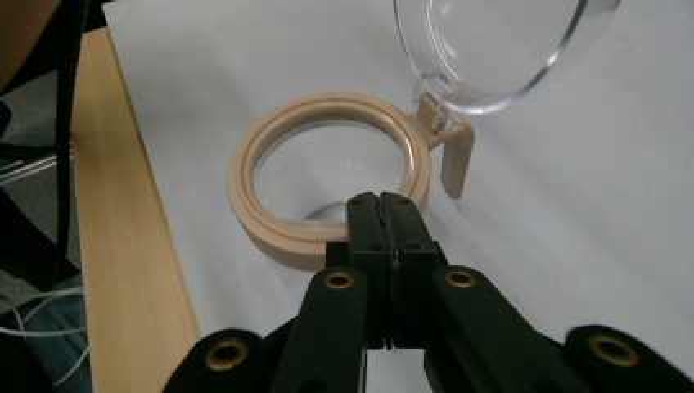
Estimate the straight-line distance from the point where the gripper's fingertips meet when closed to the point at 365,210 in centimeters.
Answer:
1.8

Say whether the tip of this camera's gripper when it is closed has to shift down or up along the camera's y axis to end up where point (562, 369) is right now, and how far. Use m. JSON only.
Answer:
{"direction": "down", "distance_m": 0.017}

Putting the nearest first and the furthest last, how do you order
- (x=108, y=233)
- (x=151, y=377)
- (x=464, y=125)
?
1. (x=464, y=125)
2. (x=151, y=377)
3. (x=108, y=233)

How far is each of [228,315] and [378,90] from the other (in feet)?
0.66

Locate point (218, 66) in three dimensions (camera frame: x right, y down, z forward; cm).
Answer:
(-11.7, -11.8, 32.4)

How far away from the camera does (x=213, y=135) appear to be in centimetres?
28.0

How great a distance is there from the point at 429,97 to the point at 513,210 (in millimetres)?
120

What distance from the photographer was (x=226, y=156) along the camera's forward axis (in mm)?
267

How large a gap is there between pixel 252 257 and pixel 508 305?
0.18 metres

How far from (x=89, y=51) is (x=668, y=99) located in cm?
51.0

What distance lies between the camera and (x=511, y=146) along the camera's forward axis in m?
0.25

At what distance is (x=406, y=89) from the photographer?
0.29 meters

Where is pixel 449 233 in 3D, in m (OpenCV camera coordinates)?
(0.064, 0.023, 0.220)

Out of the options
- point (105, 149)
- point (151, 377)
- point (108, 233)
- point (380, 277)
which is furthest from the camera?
point (105, 149)

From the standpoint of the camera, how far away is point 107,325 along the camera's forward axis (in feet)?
0.68

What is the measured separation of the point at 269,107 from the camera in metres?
0.29

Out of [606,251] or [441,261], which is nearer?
[441,261]

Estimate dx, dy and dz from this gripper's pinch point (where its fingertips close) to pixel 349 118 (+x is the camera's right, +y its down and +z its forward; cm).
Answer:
(-0.7, -4.0, 4.3)

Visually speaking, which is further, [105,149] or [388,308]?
[105,149]

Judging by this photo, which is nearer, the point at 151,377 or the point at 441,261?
the point at 441,261

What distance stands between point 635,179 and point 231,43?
34.6cm

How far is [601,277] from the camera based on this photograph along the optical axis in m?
0.20

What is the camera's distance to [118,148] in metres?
0.28

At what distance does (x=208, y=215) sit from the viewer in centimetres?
24.1

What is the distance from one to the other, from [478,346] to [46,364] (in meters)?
0.34

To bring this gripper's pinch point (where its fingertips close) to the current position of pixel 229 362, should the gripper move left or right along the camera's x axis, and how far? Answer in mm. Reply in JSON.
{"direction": "left", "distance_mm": 27}

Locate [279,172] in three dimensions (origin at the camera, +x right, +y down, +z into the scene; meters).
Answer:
(-0.048, -0.017, 0.257)
